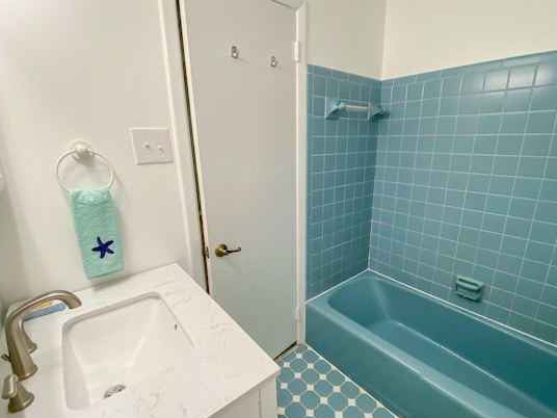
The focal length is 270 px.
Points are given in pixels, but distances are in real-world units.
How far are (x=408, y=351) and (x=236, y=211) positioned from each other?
1.46 m

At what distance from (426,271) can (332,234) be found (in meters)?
0.70

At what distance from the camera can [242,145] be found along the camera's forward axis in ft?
4.21

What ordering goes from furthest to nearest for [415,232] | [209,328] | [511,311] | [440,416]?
[415,232] > [511,311] > [440,416] > [209,328]

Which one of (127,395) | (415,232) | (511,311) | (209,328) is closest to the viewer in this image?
(127,395)

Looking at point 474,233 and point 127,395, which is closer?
point 127,395

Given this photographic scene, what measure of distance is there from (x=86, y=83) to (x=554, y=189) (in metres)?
2.01

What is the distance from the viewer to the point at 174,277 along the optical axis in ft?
3.59

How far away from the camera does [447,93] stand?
5.02 feet

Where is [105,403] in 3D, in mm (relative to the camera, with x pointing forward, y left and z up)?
(577, 364, -413)

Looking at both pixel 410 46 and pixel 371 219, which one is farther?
pixel 371 219

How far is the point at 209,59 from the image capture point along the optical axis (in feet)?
3.68

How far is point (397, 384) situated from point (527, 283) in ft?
2.90

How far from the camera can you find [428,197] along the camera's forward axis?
170 centimetres

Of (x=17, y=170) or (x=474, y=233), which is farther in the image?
(x=474, y=233)

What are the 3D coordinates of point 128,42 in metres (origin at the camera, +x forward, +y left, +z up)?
(0.97, 0.52, 0.58)

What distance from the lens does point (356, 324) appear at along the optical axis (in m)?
1.53

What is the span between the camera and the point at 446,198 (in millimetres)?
1617

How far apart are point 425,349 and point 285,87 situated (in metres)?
1.84

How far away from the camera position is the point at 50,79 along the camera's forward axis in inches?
34.3

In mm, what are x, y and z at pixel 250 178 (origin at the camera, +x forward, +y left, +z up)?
(1350, 132, 151)

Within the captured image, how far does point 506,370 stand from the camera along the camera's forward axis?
1438mm

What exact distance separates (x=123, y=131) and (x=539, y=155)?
186 cm
